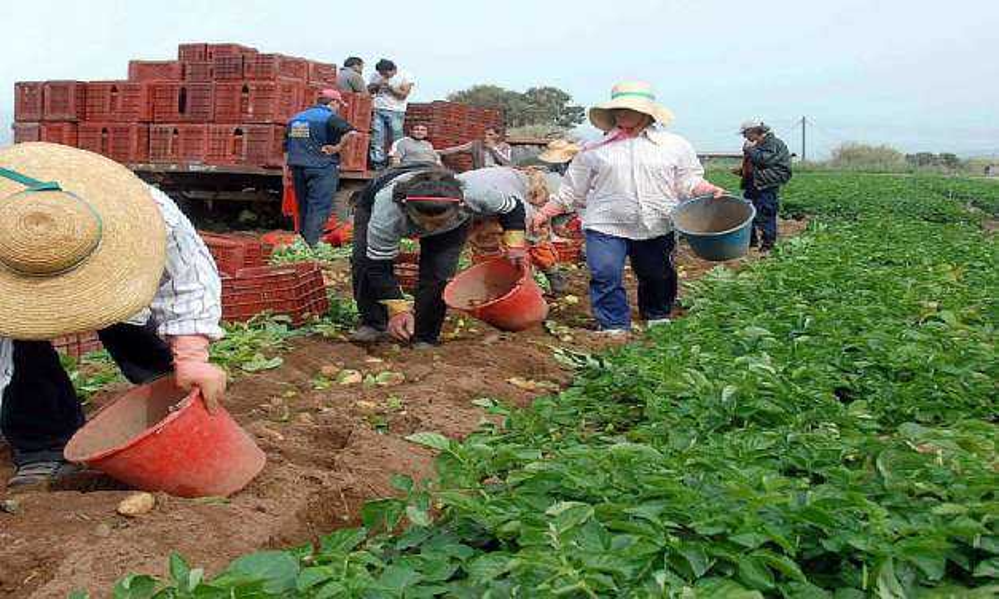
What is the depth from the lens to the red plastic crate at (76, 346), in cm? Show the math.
Opposite edges: (57, 349), (100, 341)
Physical size parallel to the image plane ≈ 23.3 cm
Size in pixels = √((100 − 57)² + (349 − 341)²) = 44 px
Focal length ≈ 1060 px
Depth = focal length × physical size ÷ size in pixels = 1060 × 23.3 ÷ 44 = 561.3 cm
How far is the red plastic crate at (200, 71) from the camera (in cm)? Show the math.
Opposite edges: (183, 71), (213, 71)
Physical size parallel to the image plane ≈ 34.8 cm
Size in pixels = 213 − 183 = 30 px
Depth = focal length × physical size ÷ size in pixels = 1060 × 34.8 ÷ 30 = 1229.6 cm
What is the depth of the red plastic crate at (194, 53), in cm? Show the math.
Opposite edges: (177, 52), (207, 52)
Physical size parallel to the image plane ≈ 36.0 cm
Size in pixels = 207 − 177 = 30 px
Depth = focal length × physical size ÷ size in pixels = 1060 × 36.0 ÷ 30 = 1272.0 cm
